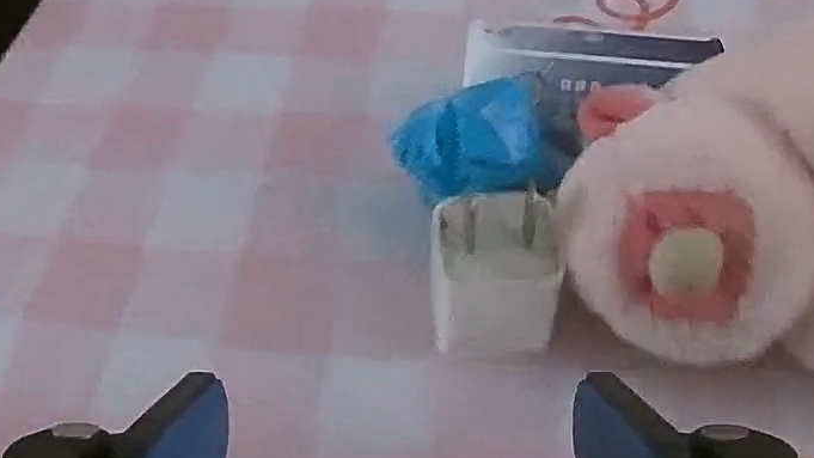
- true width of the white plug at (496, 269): 0.028 m.
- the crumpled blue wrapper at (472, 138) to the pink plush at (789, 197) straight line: 0.071 m.
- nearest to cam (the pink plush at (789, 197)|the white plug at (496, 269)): The pink plush.
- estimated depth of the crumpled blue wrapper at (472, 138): 0.199 m.
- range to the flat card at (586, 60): 0.225 m.
